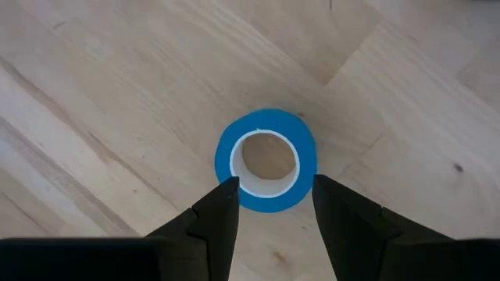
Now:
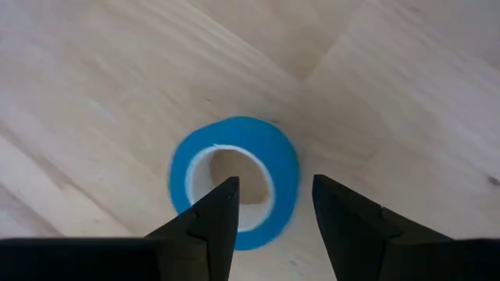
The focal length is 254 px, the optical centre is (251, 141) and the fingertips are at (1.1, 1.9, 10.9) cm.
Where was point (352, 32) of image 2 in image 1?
[364, 49]
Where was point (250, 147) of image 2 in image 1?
[283, 132]
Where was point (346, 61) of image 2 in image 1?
[358, 71]
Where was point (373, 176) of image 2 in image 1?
[372, 160]
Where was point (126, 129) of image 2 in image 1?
[171, 113]
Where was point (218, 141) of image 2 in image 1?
[259, 126]
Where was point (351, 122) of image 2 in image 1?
[359, 118]
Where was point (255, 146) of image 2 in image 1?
[286, 132]
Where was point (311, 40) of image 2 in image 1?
[332, 53]
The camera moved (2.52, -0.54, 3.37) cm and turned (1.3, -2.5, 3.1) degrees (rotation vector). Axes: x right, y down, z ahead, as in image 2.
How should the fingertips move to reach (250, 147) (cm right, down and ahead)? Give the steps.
Same point in image 1: (283, 132)
Lens distortion: small
Corrected for the turn = (283, 132) rotated by (-1.3, 2.5, -3.1) degrees = (294, 136)
Disparity in x = 294 - 250 = 44 px
Pixels from centre = 294 - 251 = 43 px
Depth = (focal length * move right - pixels from centre * move ahead) / disparity = (254 * 2.52 - 43 * 3.37) / 44 = (640.08 - 144.91) / 44 = 495.17 / 44 = 11.3 cm
Right of the camera = (x - centre x) * depth / focal length = (250 - 251) * 11.3 / 254 = 0.0 cm
Down from the camera = (y - centre y) * depth / focal length = (147 - 141) * 11.3 / 254 = 0.3 cm
Offset = (right, down, depth) - fingertips = (0.0, 0.3, 11.3) - (1.1, 1.9, 10.9) = (-1.1, -1.6, 0.4) cm
If I closed now, would that point be between the fingertips? maybe
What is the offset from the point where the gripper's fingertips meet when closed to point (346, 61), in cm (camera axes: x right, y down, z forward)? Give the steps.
Same point in image 1: (358, 71)
Lens distortion: small
Corrected for the turn = (358, 71) rotated by (-1.3, 2.5, -3.1) degrees = (367, 70)
Disparity in x = 367 - 346 = 21 px
Pixels from centre = 367 - 251 = 116 px
Depth = (focal length * move right - pixels from centre * move ahead) / disparity = (254 * 2.52 - 116 * 3.37) / 21 = (640.08 - 390.92) / 21 = 249.16 / 21 = 11.9 cm
Right of the camera = (x - centre x) * depth / focal length = (346 - 251) * 11.9 / 254 = 4.5 cm
Down from the camera = (y - centre y) * depth / focal length = (61 - 141) * 11.9 / 254 = -3.7 cm
Offset = (right, down, depth) - fingertips = (4.5, -3.7, 11.9) - (1.1, 1.9, 10.9) = (3.4, -5.6, 1.0) cm
If I closed now, would that point be between the fingertips? no
